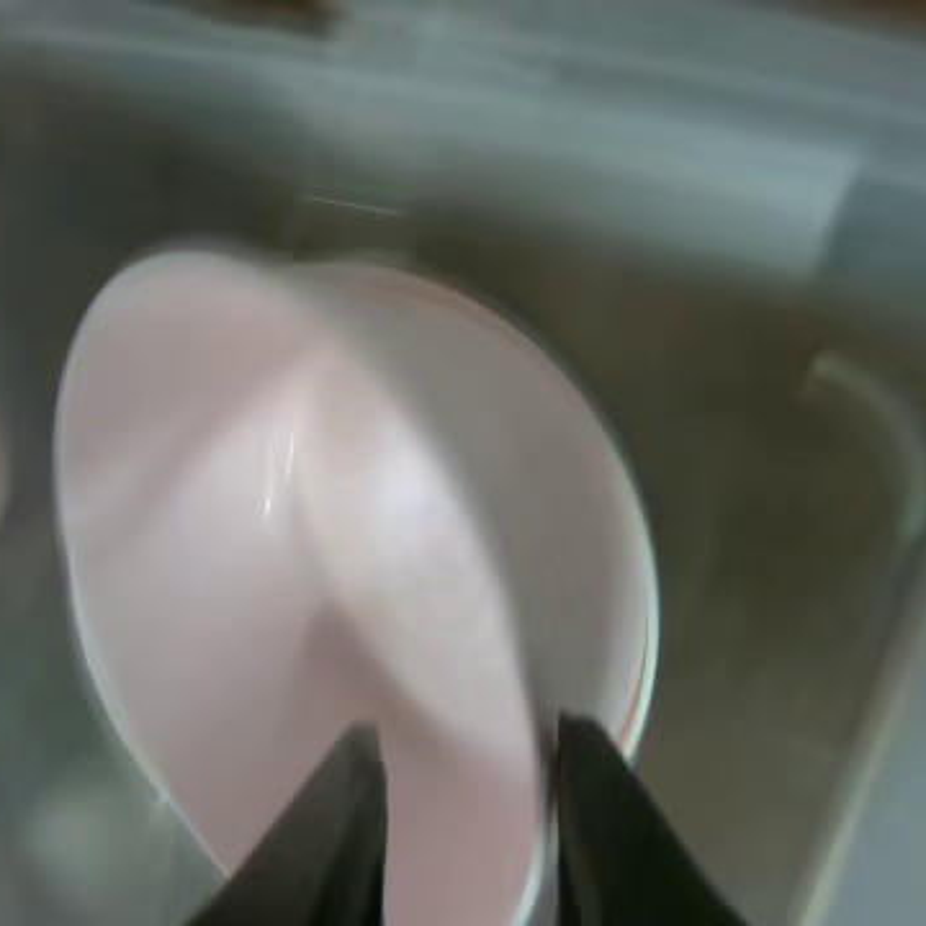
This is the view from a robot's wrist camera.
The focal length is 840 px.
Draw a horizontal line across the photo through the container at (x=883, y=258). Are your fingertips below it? yes
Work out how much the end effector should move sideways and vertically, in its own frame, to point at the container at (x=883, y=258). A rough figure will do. 0.08 meters right and 0.04 meters up
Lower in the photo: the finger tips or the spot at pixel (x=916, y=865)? the spot at pixel (x=916, y=865)
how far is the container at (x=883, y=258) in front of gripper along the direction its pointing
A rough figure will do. 0.09 meters
